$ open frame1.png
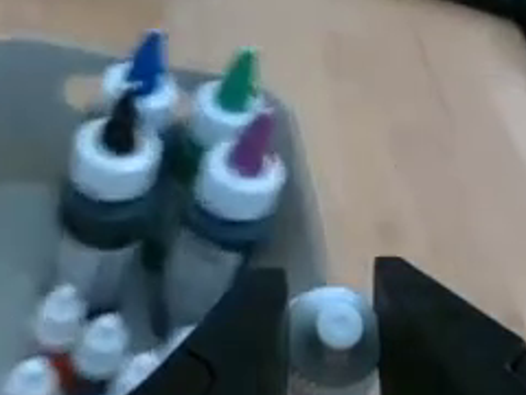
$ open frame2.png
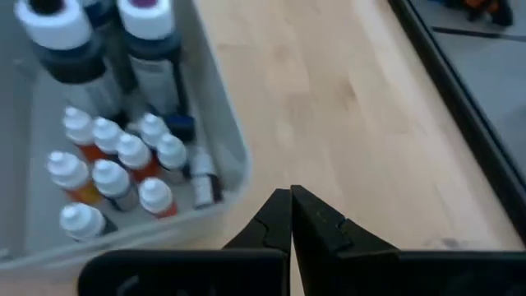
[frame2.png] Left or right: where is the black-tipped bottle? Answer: Left.
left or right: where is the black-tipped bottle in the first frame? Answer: Left.
